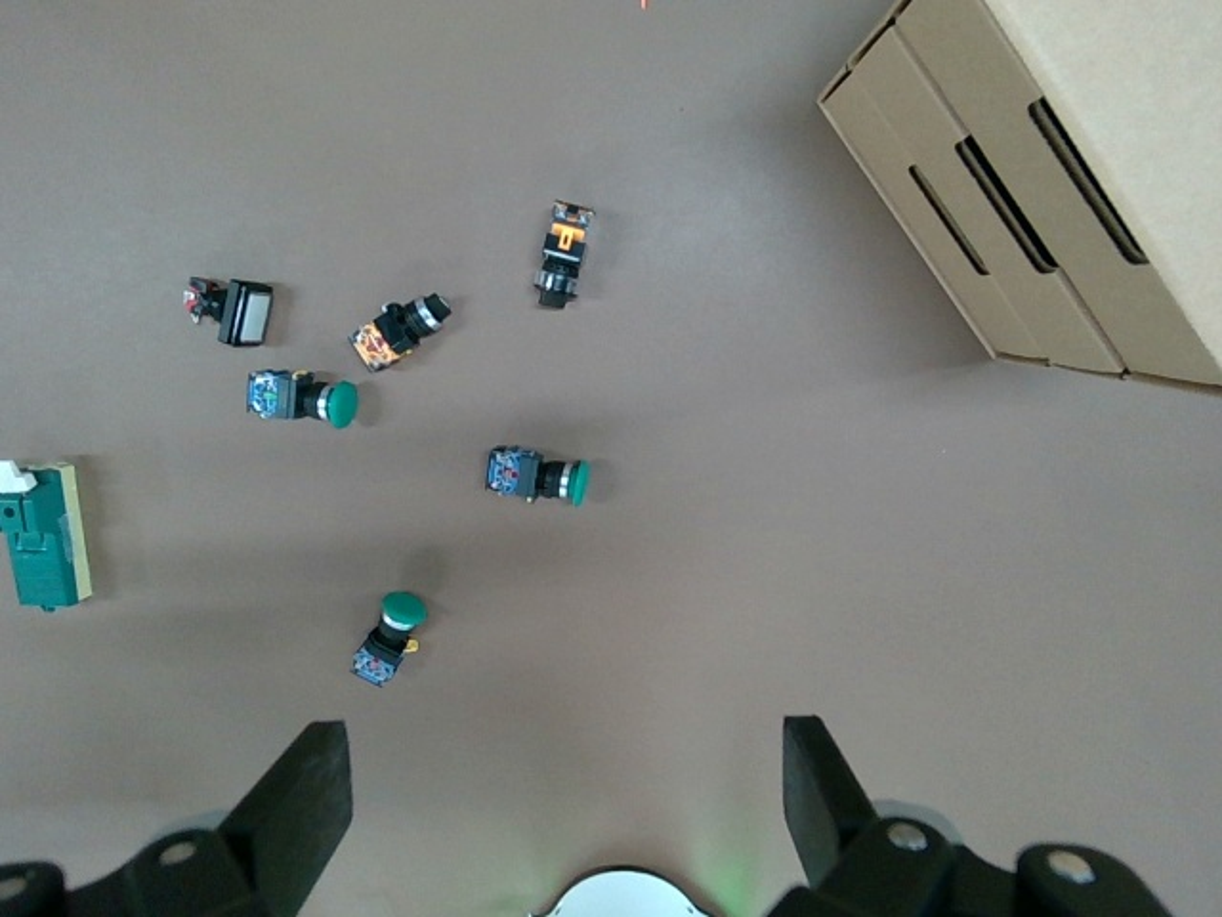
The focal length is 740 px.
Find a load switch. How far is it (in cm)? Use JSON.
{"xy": [42, 535], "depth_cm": 60.5}
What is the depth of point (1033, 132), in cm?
33.4
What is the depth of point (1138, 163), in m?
0.311
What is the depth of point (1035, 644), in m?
0.625
